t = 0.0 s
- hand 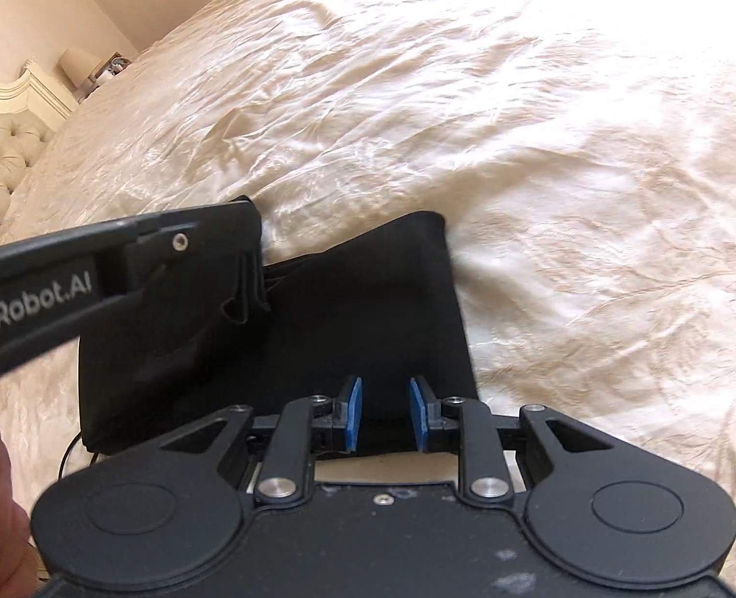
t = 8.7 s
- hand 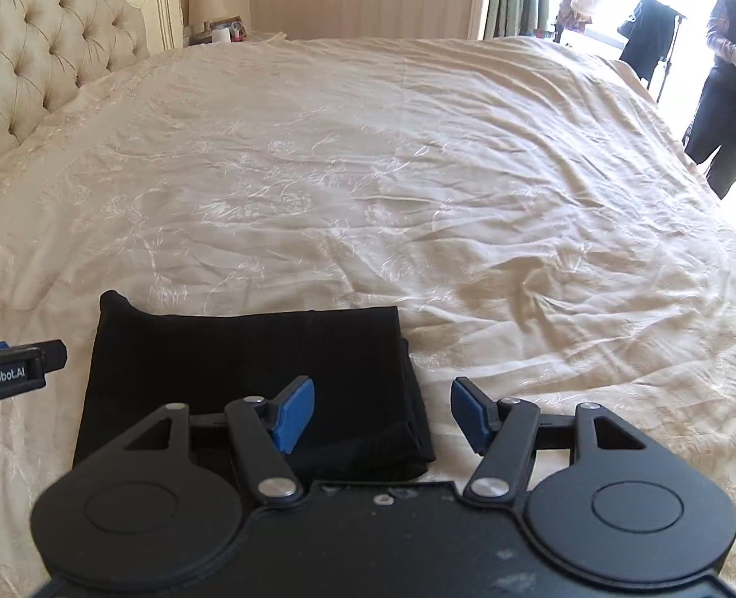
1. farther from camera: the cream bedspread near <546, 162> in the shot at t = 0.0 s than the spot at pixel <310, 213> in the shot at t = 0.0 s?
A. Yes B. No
B.
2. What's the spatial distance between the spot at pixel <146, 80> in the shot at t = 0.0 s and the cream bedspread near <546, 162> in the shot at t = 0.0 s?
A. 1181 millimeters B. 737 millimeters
A.
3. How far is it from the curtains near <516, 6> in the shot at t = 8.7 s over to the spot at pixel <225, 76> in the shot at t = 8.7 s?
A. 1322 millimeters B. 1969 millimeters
B.
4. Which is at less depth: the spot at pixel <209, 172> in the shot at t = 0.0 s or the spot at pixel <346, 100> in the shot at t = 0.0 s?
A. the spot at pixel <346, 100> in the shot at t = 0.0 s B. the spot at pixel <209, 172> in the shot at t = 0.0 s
A.
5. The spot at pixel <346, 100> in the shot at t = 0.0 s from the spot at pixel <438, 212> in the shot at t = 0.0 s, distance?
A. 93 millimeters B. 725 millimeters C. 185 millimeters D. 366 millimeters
C.
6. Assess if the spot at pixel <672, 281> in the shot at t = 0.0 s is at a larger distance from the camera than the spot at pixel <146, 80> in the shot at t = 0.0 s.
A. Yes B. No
B.
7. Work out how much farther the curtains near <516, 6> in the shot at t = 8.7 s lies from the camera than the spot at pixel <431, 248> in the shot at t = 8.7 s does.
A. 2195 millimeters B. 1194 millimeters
B.
